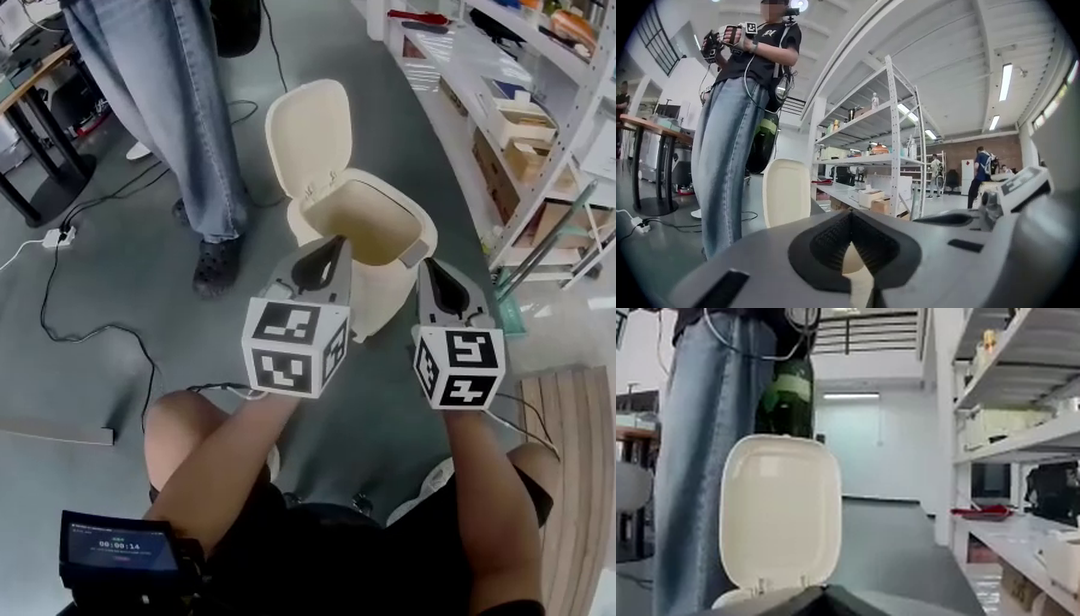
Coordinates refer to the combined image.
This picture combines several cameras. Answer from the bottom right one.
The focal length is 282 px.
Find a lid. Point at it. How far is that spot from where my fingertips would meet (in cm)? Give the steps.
Where the fingertips would meet: pixel (803, 584), depth ≈ 10.7 cm
Lid: pixel (780, 513), depth ≈ 42.4 cm
Ahead = object depth - fingertip depth = 42.4 - 10.7 = 31.7 cm
Right of the fingertips ≈ -5.6 cm
Down from the fingertips ≈ 4.3 cm
Total distance = √(ahead² + right² + down²) = √(31.7² + (-5.6)² + 4.3²) = 32.5 cm
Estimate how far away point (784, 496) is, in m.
0.431
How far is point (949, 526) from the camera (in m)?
2.009
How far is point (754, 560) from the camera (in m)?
0.390
